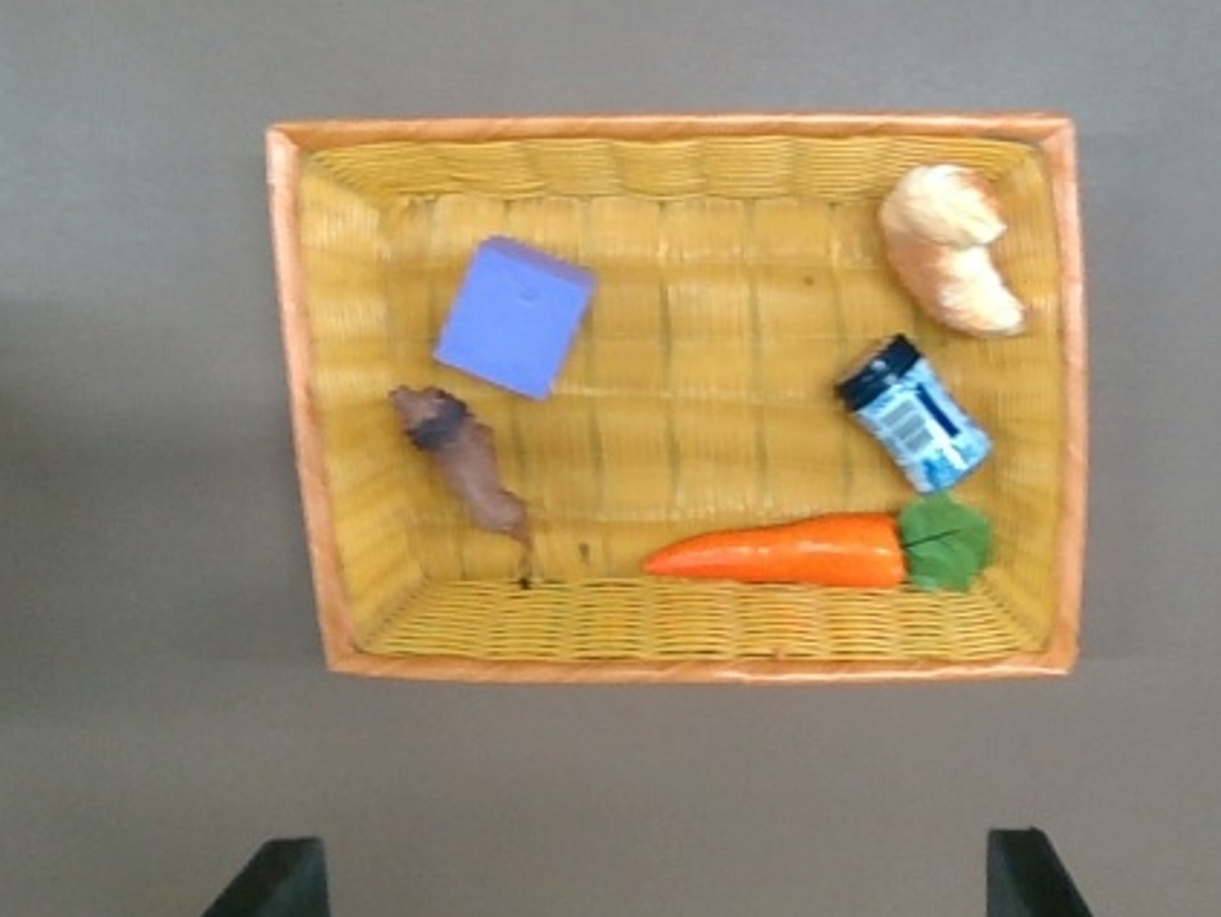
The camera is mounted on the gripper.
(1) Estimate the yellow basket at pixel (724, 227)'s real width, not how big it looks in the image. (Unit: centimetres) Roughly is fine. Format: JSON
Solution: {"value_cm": 39}
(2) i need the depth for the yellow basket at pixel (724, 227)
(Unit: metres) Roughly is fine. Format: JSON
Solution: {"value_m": 0.61}
